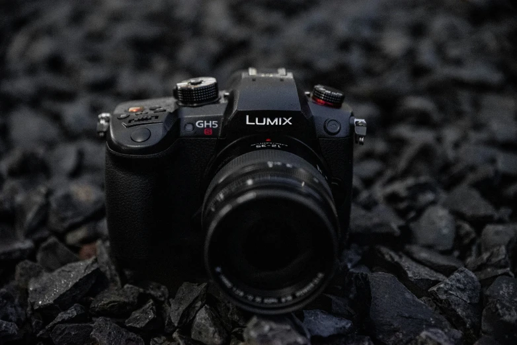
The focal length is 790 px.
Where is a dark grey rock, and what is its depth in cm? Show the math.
Location: (460, 301)
Opposite edges: (452, 274), (473, 341)
Size in the image = sqrt((473 - 452)^2 + (341 - 274)^2) = 70 px
Physical size ≈ 3.7 cm
Distance from the camera = focal length * physical size / size in the image = 790 * 3.7 / 70 = 41.8 cm
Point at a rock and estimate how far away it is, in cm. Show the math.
Location: (408, 271)
Opposite edges: (374, 251), (434, 285)
Size in the image = sqrt((434 - 374)^2 + (285 - 251)^2) = 69 px
Physical size ≈ 3.8 cm
Distance from the camera = focal length * physical size / size in the image = 790 * 3.8 / 69 = 43.5 cm
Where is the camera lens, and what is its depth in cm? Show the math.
Location: (270, 231)
Opposite edges: (265, 149), (276, 313)
Size in the image = sqrt((276 - 265)^2 + (313 - 149)^2) = 164 px
Physical size ≈ 7.9 cm
Distance from the camera = focal length * physical size / size in the image = 790 * 7.9 / 164 = 38.1 cm
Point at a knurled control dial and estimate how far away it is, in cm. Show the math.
Location: (197, 91)
Opposite edges: (174, 94), (218, 88)
Size in the image = sqrt((218 - 174)^2 + (94 - 88)^2) = 44 px
Physical size ≈ 2.4 cm
Distance from the camera = focal length * physical size / size in the image = 790 * 2.4 / 44 = 43.1 cm
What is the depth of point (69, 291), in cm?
42.9
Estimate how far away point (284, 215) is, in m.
0.37
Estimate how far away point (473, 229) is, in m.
0.50
